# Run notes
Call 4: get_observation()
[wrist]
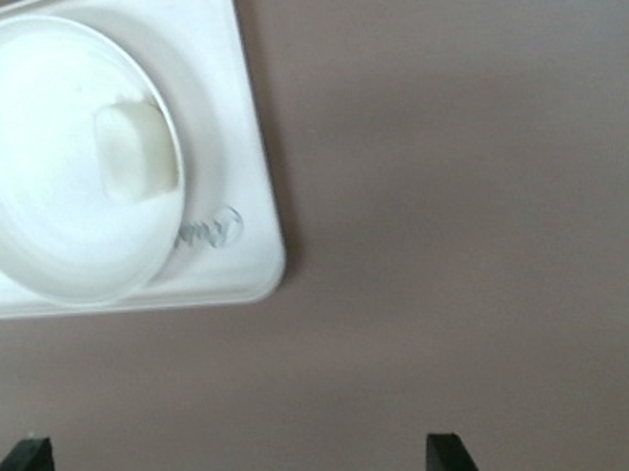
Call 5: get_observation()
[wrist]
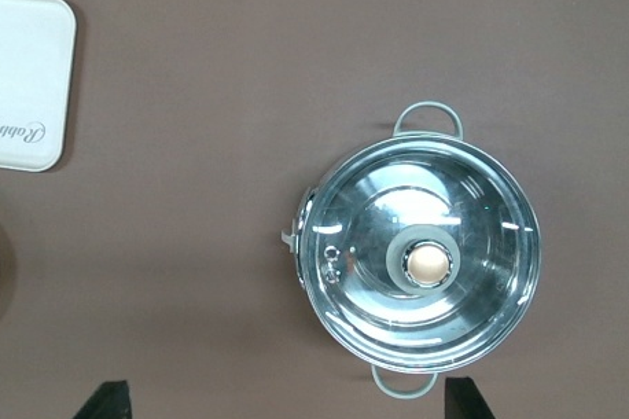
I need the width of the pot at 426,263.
approx. 9.6 inches
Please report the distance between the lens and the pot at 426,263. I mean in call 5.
approx. 19.2 inches
